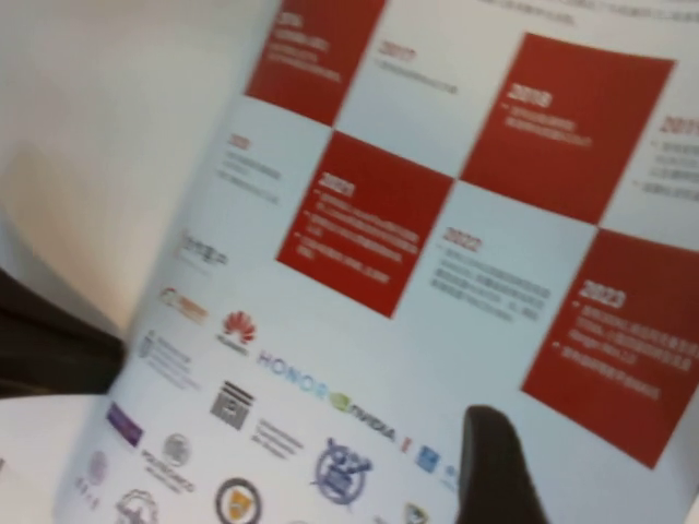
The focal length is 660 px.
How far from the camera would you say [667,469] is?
0.17m

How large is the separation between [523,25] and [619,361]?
108mm

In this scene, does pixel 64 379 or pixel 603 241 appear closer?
pixel 603 241

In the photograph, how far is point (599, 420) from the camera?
181 mm

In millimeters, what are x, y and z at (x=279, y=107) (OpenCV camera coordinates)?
(-26, -63, 248)

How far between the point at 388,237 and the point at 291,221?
0.04 meters

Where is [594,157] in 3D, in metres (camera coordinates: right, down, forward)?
(0.071, -0.034, 0.193)

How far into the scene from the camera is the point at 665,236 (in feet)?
0.60

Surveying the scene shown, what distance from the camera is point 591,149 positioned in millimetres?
194

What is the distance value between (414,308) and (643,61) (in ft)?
0.32

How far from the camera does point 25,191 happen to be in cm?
28.1

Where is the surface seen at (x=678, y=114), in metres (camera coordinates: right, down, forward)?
(0.092, -0.045, 0.186)

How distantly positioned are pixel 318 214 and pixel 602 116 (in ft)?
0.31

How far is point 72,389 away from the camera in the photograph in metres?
0.25

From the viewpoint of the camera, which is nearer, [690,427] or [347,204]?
[690,427]

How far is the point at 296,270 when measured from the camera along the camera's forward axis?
0.762 feet

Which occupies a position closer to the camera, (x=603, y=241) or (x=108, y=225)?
(x=603, y=241)

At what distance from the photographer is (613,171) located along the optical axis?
0.624 feet

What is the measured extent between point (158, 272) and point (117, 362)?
0.126ft

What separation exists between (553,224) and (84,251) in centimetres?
17.9

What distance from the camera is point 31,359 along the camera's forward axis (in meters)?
0.23
